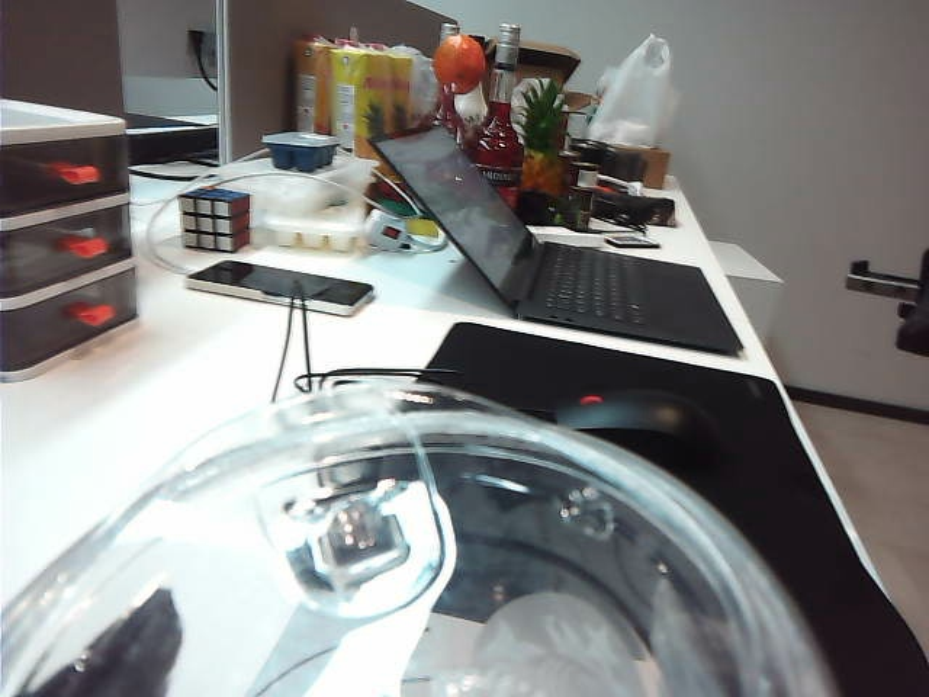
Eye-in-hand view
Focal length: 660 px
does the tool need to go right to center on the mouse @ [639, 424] yes
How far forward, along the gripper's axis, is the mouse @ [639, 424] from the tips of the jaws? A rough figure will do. 28 centimeters
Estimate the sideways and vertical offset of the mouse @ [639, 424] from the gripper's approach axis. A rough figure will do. 11 centimeters to the right / 17 centimeters down
